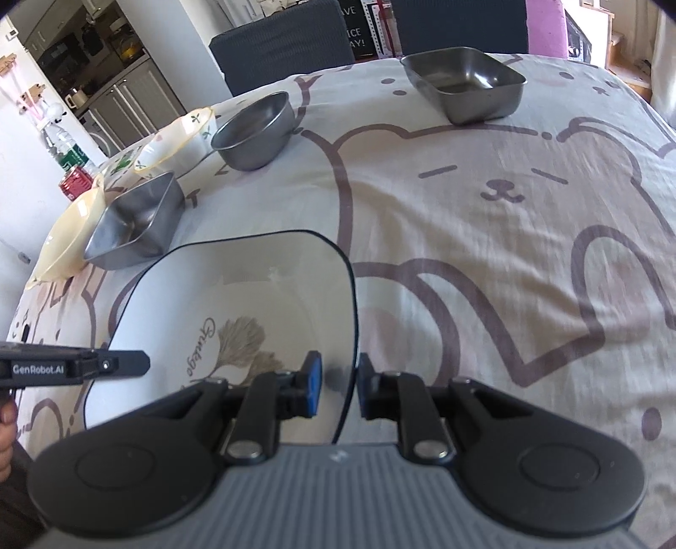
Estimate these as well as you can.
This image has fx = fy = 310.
point (261, 111) camera range ... 0.333 m.
point (302, 381)/point (451, 246) farther from lens ... Point (451, 246).
sensor-to-point (500, 114) distance ... 0.251 m.
point (327, 210) to point (302, 381) dist ... 0.180 m.
